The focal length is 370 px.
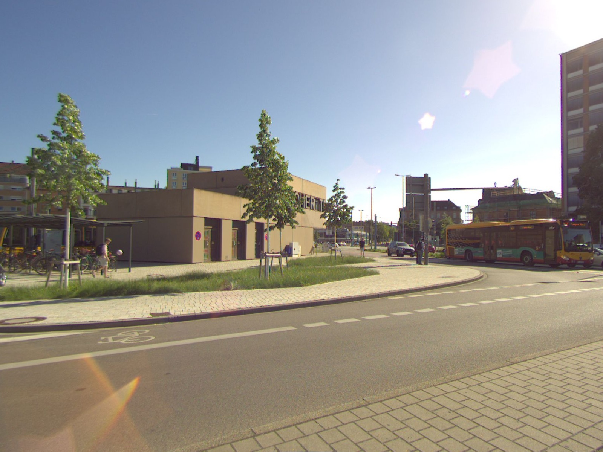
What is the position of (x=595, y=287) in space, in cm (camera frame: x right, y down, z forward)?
(894, 181, 1105)

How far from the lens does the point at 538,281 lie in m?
12.8

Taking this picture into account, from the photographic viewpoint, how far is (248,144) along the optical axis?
1383cm

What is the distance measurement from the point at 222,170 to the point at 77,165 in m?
22.4

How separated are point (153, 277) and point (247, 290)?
6352mm

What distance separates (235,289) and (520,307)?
7221 mm

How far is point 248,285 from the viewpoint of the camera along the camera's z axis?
1181 centimetres

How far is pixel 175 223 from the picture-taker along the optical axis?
2380cm

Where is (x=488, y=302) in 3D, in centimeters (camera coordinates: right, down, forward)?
(436, 171, 855)

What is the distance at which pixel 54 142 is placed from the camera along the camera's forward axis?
35.6 feet

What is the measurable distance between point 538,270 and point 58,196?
67.1ft

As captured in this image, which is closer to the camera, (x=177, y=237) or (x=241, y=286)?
(x=241, y=286)

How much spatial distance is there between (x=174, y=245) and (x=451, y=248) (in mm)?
23210

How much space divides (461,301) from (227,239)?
65.9 feet

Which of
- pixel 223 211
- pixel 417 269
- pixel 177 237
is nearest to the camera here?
pixel 417 269

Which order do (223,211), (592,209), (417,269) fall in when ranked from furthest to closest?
(592,209) → (223,211) → (417,269)

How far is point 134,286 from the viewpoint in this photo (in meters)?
11.2

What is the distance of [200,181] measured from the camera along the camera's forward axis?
114ft

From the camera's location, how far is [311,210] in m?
40.0

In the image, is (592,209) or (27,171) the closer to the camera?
(27,171)

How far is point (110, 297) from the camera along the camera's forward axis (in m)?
9.63

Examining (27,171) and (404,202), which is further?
(404,202)

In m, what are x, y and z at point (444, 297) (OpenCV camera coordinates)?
(3.67, 1.75, 9.38)
